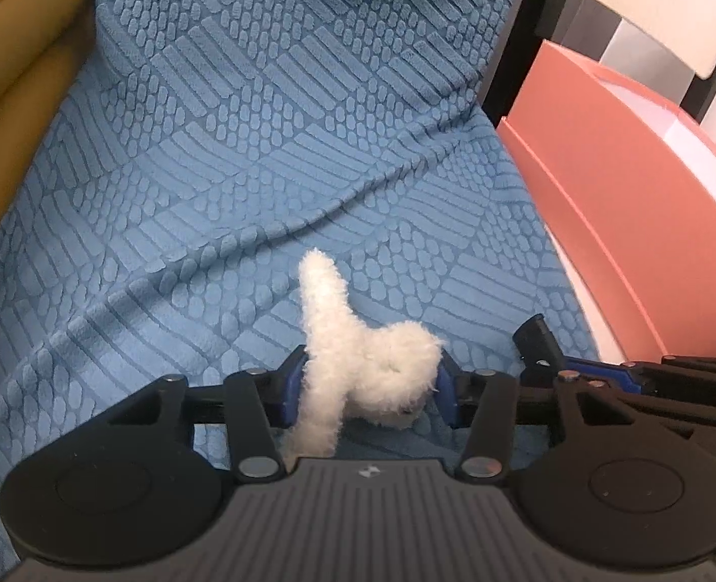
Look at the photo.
At what distance from the camera does the surface at 696,254 appear? In mm, please. -> 159
Depth estimate for the surface at 208,192, please. In mm, please. -> 223
Please report the distance between the lens and the surface at 360,162. In mm, please. -> 272
Which sits closer to the camera, the surface at 562,341 or the surface at 560,131, in this frame? -> surface at 562,341
does the surface at 505,102 sit closer to the lens than the surface at 226,175 does
Return a boolean. -> false
What's the spatial distance between the surface at 696,254 and the surface at 505,102? In mm, please. -> 228
